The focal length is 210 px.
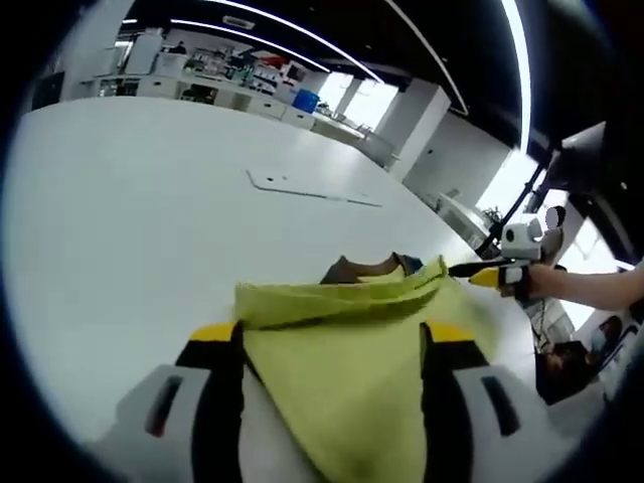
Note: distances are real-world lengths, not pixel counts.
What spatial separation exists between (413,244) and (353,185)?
0.200 meters

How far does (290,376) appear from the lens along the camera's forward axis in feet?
0.360

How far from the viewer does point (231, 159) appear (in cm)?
31.1

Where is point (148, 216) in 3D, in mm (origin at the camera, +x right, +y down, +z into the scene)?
(-172, -19, 145)

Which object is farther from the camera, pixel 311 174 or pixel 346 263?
pixel 311 174

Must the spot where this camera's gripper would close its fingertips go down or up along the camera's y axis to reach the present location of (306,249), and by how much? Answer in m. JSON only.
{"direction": "up", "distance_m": 0.038}

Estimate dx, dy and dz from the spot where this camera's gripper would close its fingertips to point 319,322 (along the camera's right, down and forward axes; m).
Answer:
(-0.006, 0.016, 0.032)

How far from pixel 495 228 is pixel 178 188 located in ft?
3.600

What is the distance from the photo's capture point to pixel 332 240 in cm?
26.2

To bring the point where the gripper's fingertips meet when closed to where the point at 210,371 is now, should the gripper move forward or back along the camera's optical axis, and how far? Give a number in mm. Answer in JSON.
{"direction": "back", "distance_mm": 64}

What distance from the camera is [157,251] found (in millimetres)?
129

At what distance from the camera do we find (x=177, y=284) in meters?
0.121

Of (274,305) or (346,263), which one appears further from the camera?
(346,263)

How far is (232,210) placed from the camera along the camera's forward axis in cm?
21.6

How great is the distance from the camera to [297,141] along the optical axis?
1.987ft

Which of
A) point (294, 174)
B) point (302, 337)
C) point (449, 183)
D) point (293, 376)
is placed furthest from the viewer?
point (449, 183)

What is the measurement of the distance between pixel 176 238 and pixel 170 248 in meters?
0.012

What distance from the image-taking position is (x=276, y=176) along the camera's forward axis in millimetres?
329

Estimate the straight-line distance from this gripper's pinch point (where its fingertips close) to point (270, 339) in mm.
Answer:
42

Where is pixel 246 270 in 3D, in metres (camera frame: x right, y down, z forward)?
(-0.070, 0.028, 0.166)

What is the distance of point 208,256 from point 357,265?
0.154 m

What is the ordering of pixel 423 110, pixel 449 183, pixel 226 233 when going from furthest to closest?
pixel 449 183, pixel 423 110, pixel 226 233

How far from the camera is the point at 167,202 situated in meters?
0.171

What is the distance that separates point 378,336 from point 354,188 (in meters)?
0.362

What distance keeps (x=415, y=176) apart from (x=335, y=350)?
543.4 cm

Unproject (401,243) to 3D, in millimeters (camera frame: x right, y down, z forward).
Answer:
(127, 10, 364)

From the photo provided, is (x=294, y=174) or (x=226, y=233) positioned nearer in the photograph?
(x=226, y=233)
